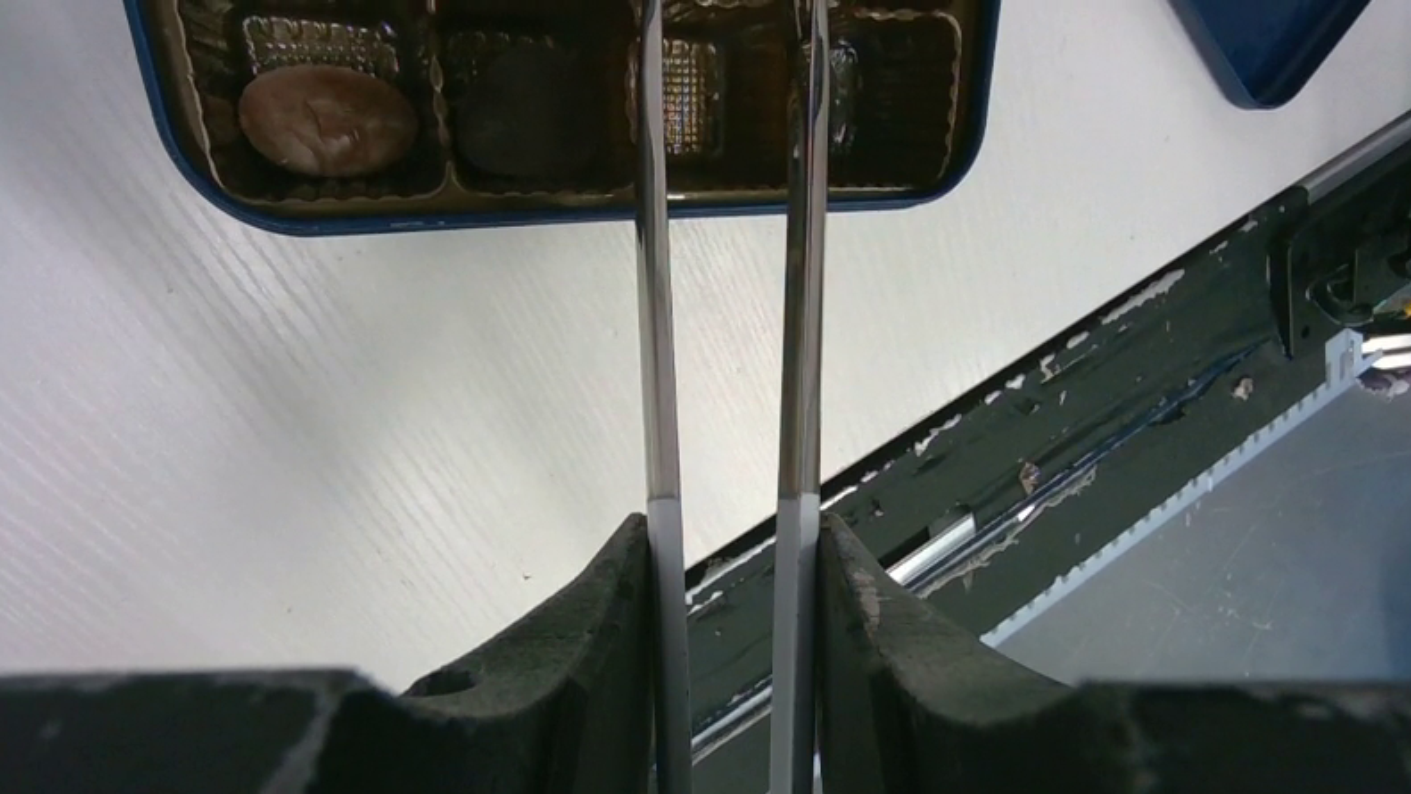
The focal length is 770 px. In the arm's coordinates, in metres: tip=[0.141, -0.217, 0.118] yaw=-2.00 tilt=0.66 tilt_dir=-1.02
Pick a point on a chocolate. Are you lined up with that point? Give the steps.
Chocolate: pixel (327, 120)
Going straight down, the gripper lands at: (600, 380)
Gap right in the image: about -0.064 m
Gap up in the image: about 0.075 m
Image right, in the arm's axes = (cos(yaw), sin(yaw)) = (cos(-2.00), sin(-2.00)) = (-0.416, -0.909)
Image up, in the arm's axes = (-sin(yaw), cos(yaw)) = (0.909, -0.416)
Move = gap right * image right + gap up * image up = -0.064 * (-0.416, -0.909) + 0.075 * (0.909, -0.416) = (0.095, 0.027) m
New position = tip + move = (0.141, -0.217) + (0.095, 0.027) = (0.236, -0.190) m
Length of the move = sqrt(0.095^2 + 0.027^2) = 0.099 m
Lined up (within 0.02 m)? 0.099 >= 0.02, so no
